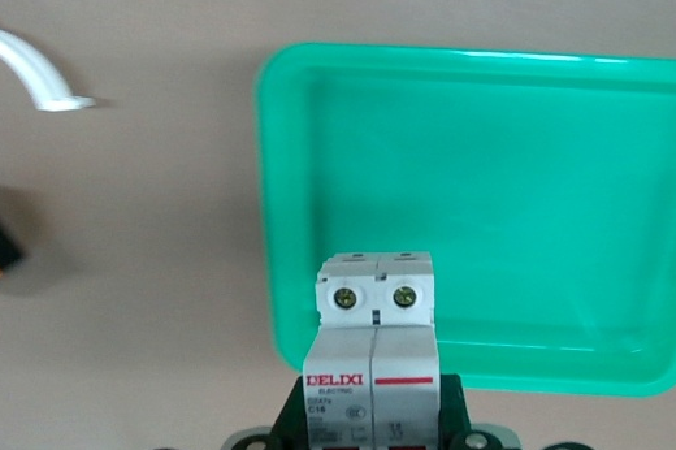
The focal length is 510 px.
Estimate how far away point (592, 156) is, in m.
0.361
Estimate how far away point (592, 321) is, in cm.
41.3
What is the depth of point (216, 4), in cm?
33.4
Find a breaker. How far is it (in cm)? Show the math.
Position in the image: (372, 364)
Endpoints: (305, 378), (438, 370)
Span in pixels = √((438 - 305)² + (378 - 370)²) = 133 px
Actual span ≈ 3.5 cm
Distance from the camera = focal length · actual span / span in pixels = 510 · 3.5 / 133 = 13.4 cm
